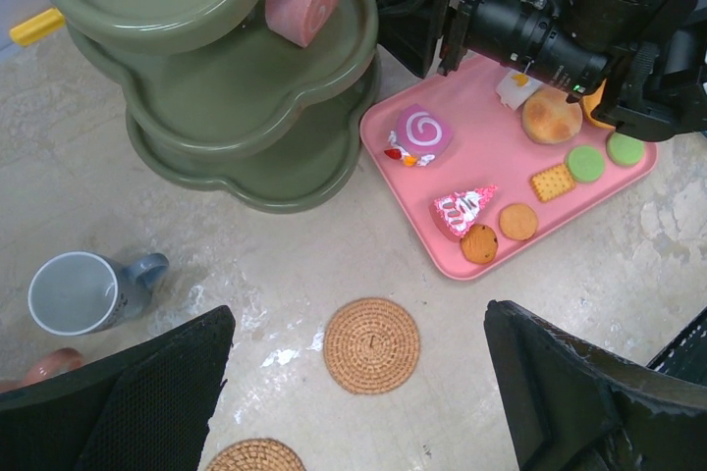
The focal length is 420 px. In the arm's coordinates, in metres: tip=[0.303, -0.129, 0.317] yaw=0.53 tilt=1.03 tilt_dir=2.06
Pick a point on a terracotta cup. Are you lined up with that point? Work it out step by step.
Terracotta cup: pixel (42, 368)
Where the gripper would land if lowered vertically: (359, 321)
Offset right in the image: about -0.255 m
Offset up in the image: about -0.040 m
Image right, in the arm's axes = (cos(yaw), sin(yaw)) = (cos(0.53), sin(0.53)) = (0.863, 0.506)
Image up, in the arm's axes = (-sin(yaw), cos(yaw)) = (-0.506, 0.863)
Move = offset right * image right + offset up * image up = -0.255 * (0.863, 0.506) + (-0.040) * (-0.506, 0.863) = (-0.200, -0.164) m
New position = tip + move = (0.303, -0.129) + (-0.200, -0.164) = (0.103, -0.293) m
Distance to move = sqrt((-0.200)^2 + (-0.164)^2) = 0.259 m
Lined up (within 0.02 m)? 0.259 >= 0.02, so no
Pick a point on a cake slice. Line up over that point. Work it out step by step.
Cake slice: pixel (462, 210)
Where the gripper would land if lowered vertically: (359, 321)
Offset right in the image: about 0.103 m
Offset up in the image: about 0.111 m
Image right, in the arm's axes = (cos(yaw), sin(yaw)) = (cos(0.53), sin(0.53)) = (0.863, 0.506)
Image up, in the arm's axes = (-sin(yaw), cos(yaw)) = (-0.506, 0.863)
Move = offset right * image right + offset up * image up = 0.103 * (0.863, 0.506) + 0.111 * (-0.506, 0.863) = (0.033, 0.148) m
New position = tip + move = (0.303, -0.129) + (0.033, 0.148) = (0.336, 0.019) m
Distance to move = sqrt(0.033^2 + 0.148^2) = 0.152 m
Already lined up (within 0.02 m)? 0.152 >= 0.02, so no
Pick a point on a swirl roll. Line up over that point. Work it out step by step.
Swirl roll: pixel (422, 132)
Where the gripper would land if lowered vertically: (359, 321)
Offset right in the image: about 0.065 m
Offset up in the image: about 0.195 m
Image right, in the arm's axes = (cos(yaw), sin(yaw)) = (cos(0.53), sin(0.53)) = (0.863, 0.506)
Image up, in the arm's axes = (-sin(yaw), cos(yaw)) = (-0.506, 0.863)
Move = offset right * image right + offset up * image up = 0.065 * (0.863, 0.506) + 0.195 * (-0.506, 0.863) = (-0.043, 0.201) m
New position = tip + move = (0.303, -0.129) + (-0.043, 0.201) = (0.260, 0.072) m
Distance to move = sqrt((-0.043)^2 + 0.201^2) = 0.206 m
Already lined up (within 0.02 m)? 0.206 >= 0.02, so no
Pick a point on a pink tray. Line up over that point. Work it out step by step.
Pink tray: pixel (486, 158)
Where the gripper would land if lowered vertically: (359, 321)
Offset right in the image: about 0.144 m
Offset up in the image: about 0.184 m
Image right, in the arm's axes = (cos(yaw), sin(yaw)) = (cos(0.53), sin(0.53)) = (0.863, 0.506)
Image up, in the arm's axes = (-sin(yaw), cos(yaw)) = (-0.506, 0.863)
Move = offset right * image right + offset up * image up = 0.144 * (0.863, 0.506) + 0.184 * (-0.506, 0.863) = (0.031, 0.232) m
New position = tip + move = (0.303, -0.129) + (0.031, 0.232) = (0.334, 0.103) m
Distance to move = sqrt(0.031^2 + 0.232^2) = 0.234 m
Already lined up (within 0.02 m)? 0.234 >= 0.02, so no
